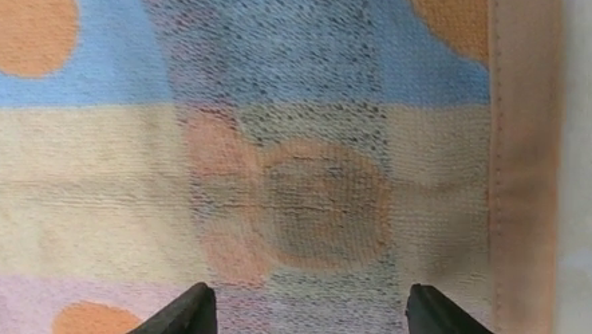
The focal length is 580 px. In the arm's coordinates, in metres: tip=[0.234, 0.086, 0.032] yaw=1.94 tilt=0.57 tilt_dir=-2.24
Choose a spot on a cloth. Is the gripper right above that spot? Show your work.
Cloth: pixel (123, 93)
Spot straight below the gripper: (337, 262)
Offset right in the image ≈ -0.062 m
Offset up in the image ≈ 0.044 m
Image right, in the arm's axes = (cos(yaw), sin(yaw)) = (cos(1.94), sin(1.94)) = (-0.361, 0.933)
Image up, in the arm's axes = (-sin(yaw), cos(yaw)) = (-0.933, -0.361)
Move = offset right · image right + offset up · image up = -0.062 · (-0.361, 0.933) + 0.044 · (-0.933, -0.361) = (-0.019, -0.074) m
Target = tip + move = (0.234, 0.086) + (-0.019, -0.074) = (0.215, 0.012) m
Distance to move = √((-0.019)² + (-0.074)²) = 0.076 m
Lined up (within 0.02 m)? 0.076 ≥ 0.02, so no
